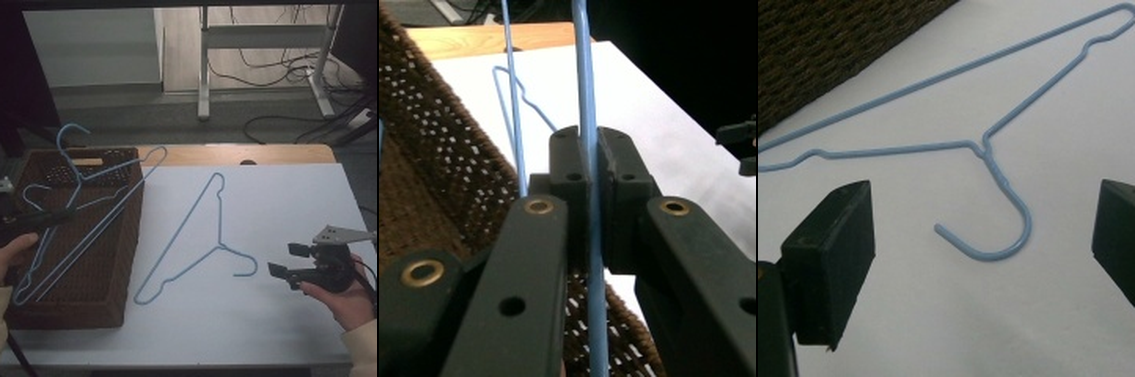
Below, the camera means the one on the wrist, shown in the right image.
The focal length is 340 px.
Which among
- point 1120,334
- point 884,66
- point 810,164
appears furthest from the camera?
point 884,66

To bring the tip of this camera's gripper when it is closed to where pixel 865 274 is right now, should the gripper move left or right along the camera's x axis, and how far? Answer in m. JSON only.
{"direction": "left", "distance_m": 0.033}

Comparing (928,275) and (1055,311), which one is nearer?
(1055,311)

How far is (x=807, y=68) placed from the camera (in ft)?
1.112

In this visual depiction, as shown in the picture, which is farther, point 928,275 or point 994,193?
point 994,193

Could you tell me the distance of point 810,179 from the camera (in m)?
0.288

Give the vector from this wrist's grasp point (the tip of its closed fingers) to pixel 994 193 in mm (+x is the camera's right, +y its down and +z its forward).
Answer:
(22, -3, 122)

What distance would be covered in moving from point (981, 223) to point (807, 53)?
0.810ft

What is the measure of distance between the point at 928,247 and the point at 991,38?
0.795ft

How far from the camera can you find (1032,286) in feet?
0.623

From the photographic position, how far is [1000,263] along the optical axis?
0.203 meters

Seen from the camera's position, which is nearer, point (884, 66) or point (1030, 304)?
point (1030, 304)

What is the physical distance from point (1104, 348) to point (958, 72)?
0.259 m

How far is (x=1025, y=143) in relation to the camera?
25.5 centimetres

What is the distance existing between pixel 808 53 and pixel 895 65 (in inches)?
3.37

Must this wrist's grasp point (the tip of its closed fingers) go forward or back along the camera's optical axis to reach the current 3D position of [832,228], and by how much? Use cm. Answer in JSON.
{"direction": "back", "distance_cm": 3.8}

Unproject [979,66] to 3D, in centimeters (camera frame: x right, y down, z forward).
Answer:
(3.3, -11.7, 32.8)

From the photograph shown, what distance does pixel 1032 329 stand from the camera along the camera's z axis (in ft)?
0.578

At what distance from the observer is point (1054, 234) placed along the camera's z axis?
20.5 cm

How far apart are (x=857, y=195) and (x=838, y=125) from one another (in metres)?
0.254

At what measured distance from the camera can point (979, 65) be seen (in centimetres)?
32.9

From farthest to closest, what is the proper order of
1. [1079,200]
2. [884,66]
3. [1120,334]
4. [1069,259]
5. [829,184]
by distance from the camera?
[884,66] → [829,184] → [1079,200] → [1069,259] → [1120,334]

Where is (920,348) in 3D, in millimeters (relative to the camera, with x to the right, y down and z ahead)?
(-14, 86, 185)

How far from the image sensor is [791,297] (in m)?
0.069

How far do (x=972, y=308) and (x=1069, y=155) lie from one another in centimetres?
12.6

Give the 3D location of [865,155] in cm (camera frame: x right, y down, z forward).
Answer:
(-6.8, -2.8, 28.8)

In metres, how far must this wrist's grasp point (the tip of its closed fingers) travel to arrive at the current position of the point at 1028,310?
0.098
